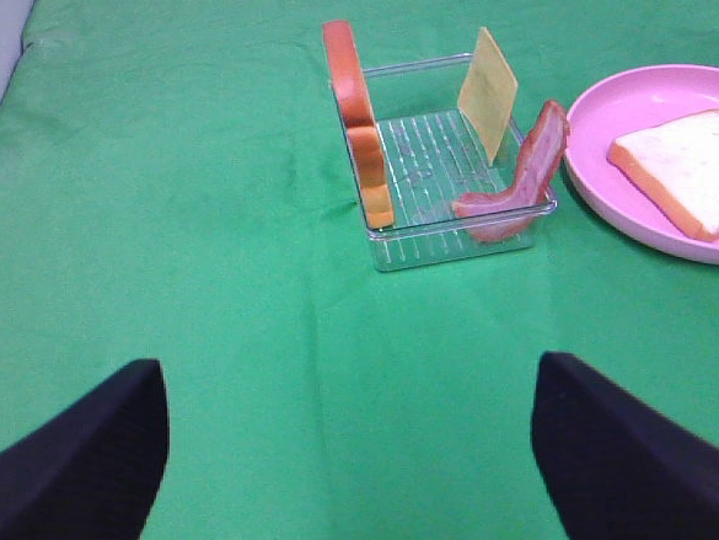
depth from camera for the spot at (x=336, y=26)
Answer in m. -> The camera is 0.410 m from the spot at (x=336, y=26).
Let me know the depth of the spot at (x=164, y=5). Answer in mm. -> I'd say 706 mm.
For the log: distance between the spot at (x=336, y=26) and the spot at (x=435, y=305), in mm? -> I get 205 mm.
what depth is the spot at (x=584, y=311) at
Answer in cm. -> The depth is 42.0 cm.
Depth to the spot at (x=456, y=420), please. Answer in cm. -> Close to 37.9 cm.
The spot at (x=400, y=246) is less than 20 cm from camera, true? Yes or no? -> No.
